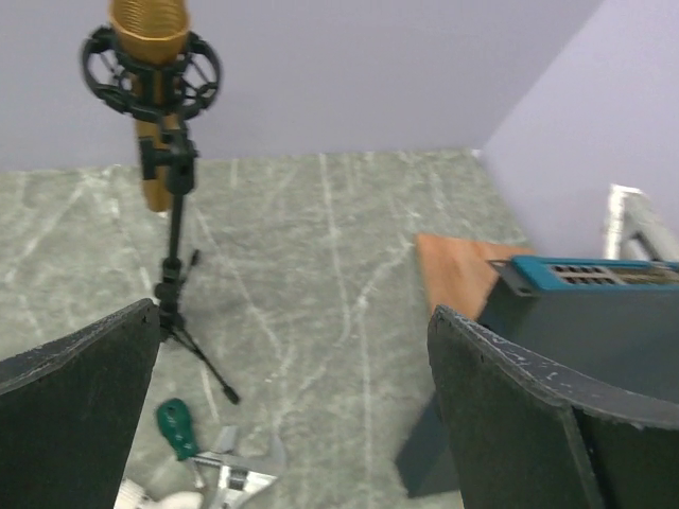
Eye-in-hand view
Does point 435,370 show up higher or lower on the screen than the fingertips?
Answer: lower
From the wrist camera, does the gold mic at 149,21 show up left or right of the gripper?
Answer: left
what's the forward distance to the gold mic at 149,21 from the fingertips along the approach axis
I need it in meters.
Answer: 0.200 meters
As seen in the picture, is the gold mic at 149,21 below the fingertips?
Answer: no
